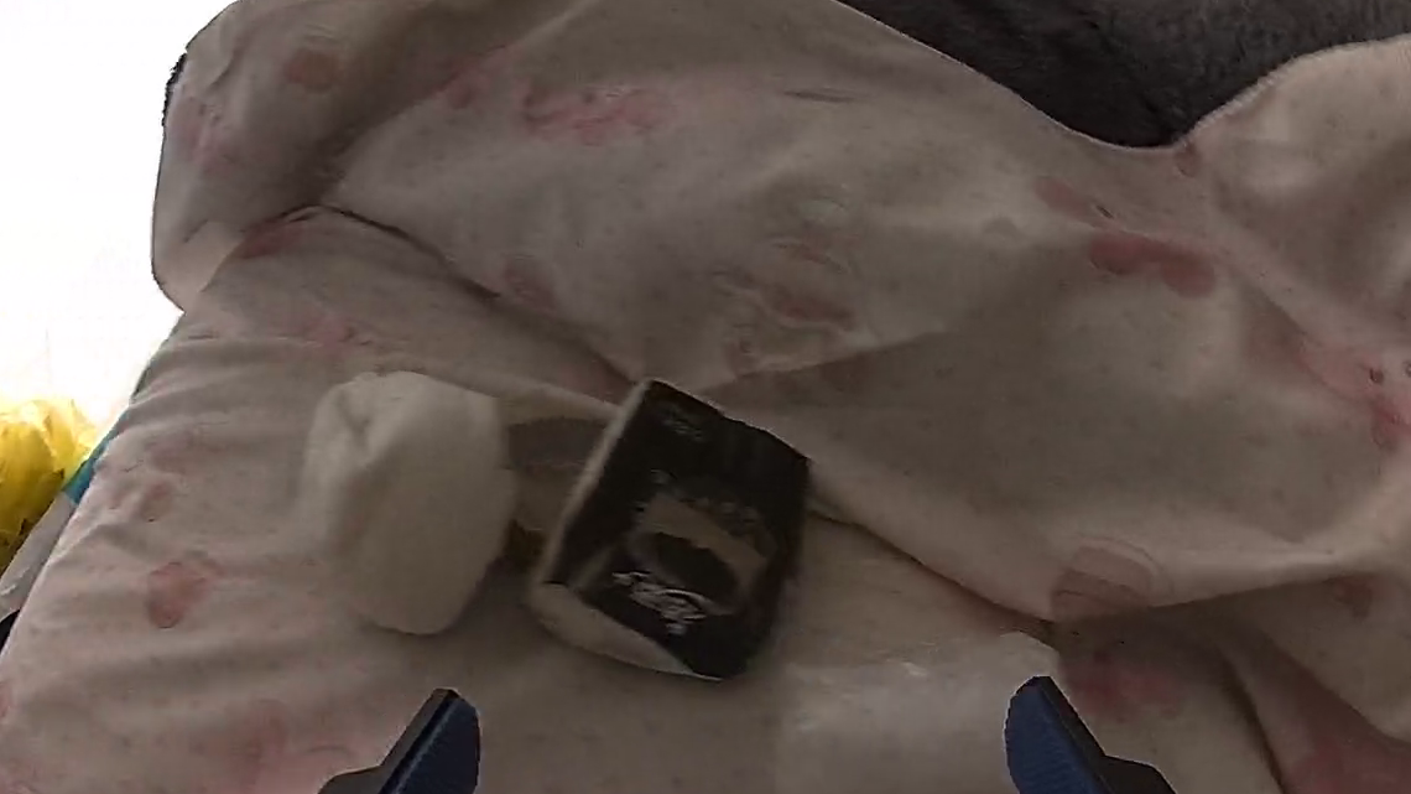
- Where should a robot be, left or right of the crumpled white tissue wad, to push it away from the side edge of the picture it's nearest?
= left
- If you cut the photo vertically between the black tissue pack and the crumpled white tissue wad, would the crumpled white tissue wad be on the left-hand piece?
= yes
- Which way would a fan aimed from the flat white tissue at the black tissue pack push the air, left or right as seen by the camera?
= left
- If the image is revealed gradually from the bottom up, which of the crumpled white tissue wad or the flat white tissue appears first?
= the flat white tissue
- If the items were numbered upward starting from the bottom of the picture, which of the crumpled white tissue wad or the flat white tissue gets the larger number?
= the crumpled white tissue wad
